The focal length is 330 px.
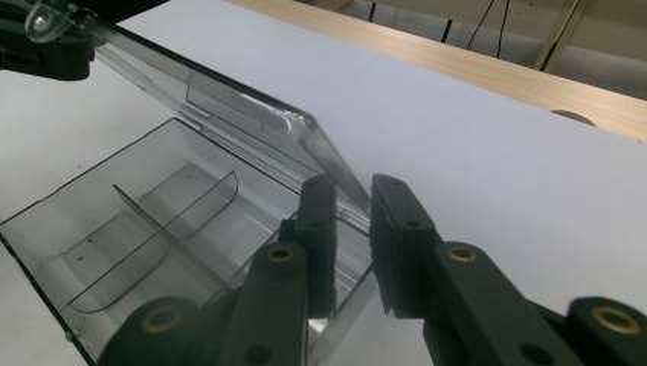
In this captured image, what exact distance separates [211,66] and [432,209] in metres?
0.29

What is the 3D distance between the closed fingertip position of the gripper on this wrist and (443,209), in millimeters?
143

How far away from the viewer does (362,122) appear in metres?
0.30

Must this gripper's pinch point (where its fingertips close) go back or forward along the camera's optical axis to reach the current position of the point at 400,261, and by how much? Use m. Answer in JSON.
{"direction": "back", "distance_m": 0.036}

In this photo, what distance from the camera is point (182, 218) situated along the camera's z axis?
237mm

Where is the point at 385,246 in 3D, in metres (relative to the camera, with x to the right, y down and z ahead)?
(0.016, 0.016, 0.085)

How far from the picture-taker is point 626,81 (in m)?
1.34

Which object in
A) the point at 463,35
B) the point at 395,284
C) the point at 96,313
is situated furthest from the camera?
the point at 463,35

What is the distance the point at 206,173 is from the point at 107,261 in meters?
0.09

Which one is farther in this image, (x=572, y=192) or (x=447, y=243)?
(x=572, y=192)

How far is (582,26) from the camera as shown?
3.686ft

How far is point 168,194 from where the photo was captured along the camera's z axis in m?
0.25

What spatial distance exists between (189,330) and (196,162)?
9.32 inches

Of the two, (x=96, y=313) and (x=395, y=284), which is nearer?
(x=395, y=284)

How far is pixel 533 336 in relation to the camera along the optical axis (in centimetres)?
4.8

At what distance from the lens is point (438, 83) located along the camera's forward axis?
330 mm

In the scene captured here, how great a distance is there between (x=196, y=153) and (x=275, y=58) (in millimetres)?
167

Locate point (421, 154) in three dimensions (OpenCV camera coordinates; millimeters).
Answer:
(80, -22, 268)

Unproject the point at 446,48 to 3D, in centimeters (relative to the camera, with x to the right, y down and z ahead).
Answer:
(15.5, -17.0, 41.6)

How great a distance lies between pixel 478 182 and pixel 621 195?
0.318ft

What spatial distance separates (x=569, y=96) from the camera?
1.132ft

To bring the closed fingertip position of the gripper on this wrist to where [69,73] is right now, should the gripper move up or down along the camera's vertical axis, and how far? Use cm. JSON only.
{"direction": "up", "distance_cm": 6.2}

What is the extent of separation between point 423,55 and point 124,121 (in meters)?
0.34

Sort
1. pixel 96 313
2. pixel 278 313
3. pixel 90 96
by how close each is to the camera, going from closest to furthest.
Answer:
pixel 278 313, pixel 96 313, pixel 90 96

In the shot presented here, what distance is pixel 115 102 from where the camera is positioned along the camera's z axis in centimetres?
33.4

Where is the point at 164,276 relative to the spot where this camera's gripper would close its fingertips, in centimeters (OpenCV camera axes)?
(-10.9, 5.3, 9.6)
